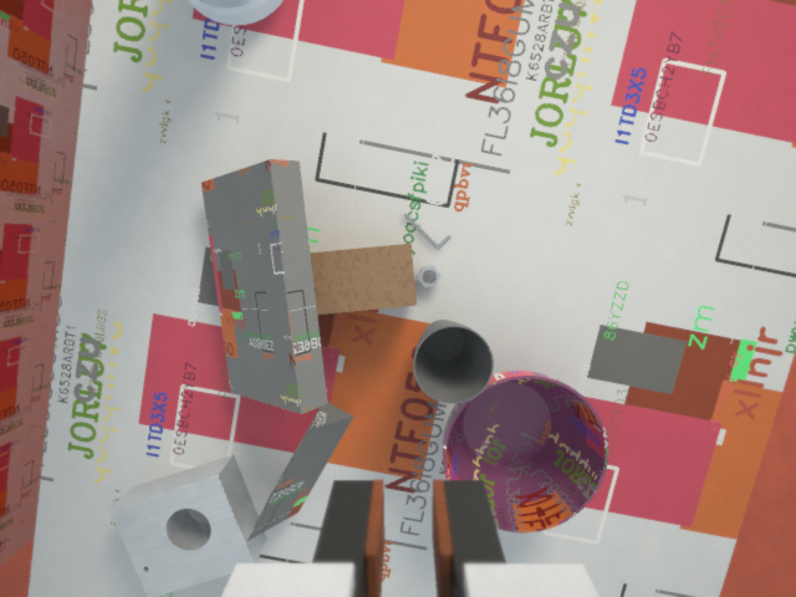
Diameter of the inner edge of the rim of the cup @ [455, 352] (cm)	5.0
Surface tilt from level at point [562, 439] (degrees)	58
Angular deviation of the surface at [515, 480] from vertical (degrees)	32
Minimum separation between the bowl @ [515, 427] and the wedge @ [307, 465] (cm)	7.9
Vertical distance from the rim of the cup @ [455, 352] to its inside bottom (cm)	7.2
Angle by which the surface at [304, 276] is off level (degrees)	48
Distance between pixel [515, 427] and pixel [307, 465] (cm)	16.9
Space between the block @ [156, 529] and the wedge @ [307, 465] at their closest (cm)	1.5
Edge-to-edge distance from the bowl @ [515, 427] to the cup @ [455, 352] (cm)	0.4
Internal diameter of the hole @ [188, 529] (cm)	3.5
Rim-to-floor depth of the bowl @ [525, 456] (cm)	5.7
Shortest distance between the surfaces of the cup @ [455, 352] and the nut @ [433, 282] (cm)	2.7
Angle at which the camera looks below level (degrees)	83
